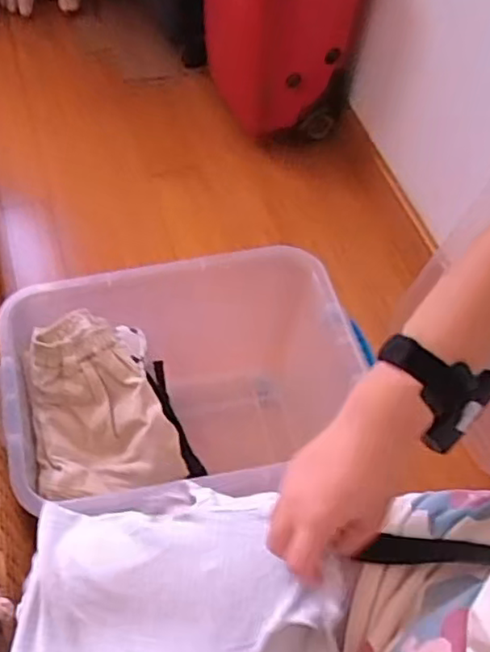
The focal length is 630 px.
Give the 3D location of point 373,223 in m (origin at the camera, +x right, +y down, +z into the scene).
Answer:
(0.304, -0.240, 1.720)

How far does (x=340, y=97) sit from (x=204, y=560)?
1.43 m

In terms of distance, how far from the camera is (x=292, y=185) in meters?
1.79

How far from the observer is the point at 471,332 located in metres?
0.46

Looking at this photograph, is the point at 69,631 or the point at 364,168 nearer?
the point at 69,631

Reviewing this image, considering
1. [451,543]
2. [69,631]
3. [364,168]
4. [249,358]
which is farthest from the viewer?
[364,168]

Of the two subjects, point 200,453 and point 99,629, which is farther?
point 200,453

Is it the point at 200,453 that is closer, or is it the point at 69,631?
the point at 69,631

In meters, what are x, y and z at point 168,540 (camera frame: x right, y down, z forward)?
(-0.069, 0.193, 0.539)

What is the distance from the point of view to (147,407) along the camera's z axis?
0.90 metres

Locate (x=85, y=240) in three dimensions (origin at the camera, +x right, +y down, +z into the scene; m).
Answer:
(-0.450, -0.231, 1.758)

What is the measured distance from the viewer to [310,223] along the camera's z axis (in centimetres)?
176.6

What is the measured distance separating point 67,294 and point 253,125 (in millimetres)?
936

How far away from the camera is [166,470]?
34.51 inches

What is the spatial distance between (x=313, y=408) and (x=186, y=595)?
81.5 centimetres

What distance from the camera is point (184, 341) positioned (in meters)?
1.18

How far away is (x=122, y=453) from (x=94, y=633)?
0.39 metres

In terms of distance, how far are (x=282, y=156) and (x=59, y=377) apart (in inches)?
41.91

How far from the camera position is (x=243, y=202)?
5.923ft

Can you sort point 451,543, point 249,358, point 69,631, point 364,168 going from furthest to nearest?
point 364,168
point 249,358
point 69,631
point 451,543

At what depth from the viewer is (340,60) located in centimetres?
165.4

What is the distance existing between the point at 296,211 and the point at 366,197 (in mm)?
182

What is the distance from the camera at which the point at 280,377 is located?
1260 mm
